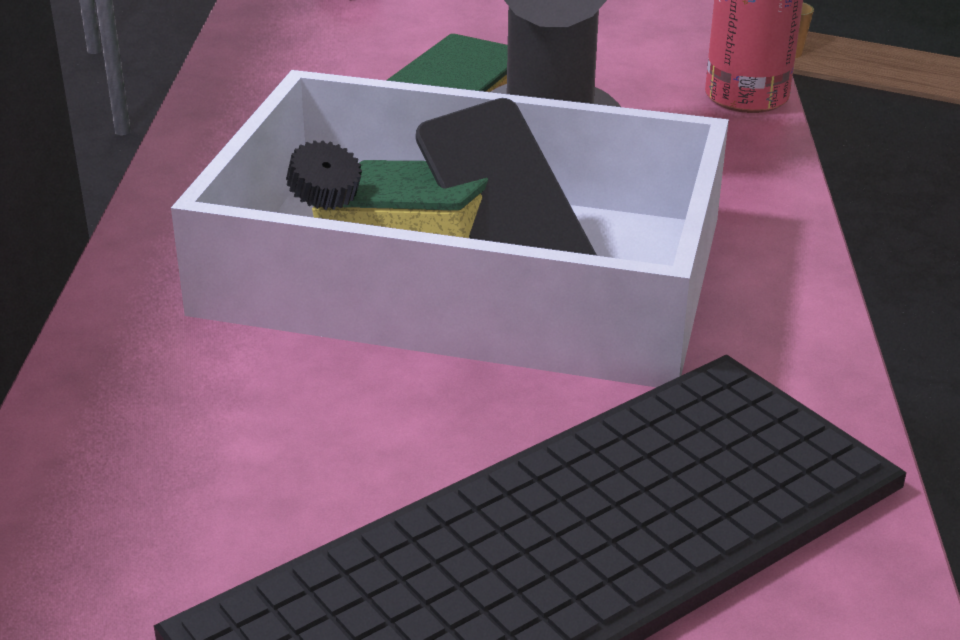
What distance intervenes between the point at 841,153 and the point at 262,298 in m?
1.866

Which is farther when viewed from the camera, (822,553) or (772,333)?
(772,333)

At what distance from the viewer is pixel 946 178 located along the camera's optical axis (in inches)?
96.85

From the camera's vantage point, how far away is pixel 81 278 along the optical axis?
0.911 metres

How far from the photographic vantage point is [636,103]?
1129mm

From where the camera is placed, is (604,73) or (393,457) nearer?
(393,457)

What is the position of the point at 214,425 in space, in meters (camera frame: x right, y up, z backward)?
(-0.145, -0.057, -0.787)

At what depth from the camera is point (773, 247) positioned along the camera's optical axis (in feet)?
3.112

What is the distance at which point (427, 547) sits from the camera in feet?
2.242

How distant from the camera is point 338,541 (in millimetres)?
691

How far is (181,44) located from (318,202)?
215.0 cm

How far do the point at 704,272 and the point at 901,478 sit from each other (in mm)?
220

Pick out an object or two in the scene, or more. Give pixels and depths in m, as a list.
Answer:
- keyboard [578, 528]: 0.695 m

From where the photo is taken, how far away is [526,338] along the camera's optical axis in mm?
823

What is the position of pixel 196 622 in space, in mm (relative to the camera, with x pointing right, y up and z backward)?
(-126, -134, -642)

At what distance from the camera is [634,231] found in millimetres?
959

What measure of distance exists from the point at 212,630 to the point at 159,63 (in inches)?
92.22

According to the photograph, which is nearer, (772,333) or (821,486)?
(821,486)
